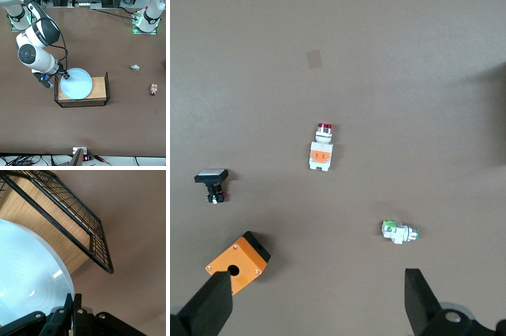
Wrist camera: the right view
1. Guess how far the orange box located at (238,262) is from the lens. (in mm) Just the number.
516
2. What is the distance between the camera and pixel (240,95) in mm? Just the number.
530
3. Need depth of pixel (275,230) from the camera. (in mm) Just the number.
571
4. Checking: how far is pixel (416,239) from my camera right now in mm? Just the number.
545
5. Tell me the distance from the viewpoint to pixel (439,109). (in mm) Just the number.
521
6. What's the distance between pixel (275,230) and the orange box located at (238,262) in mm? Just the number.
89
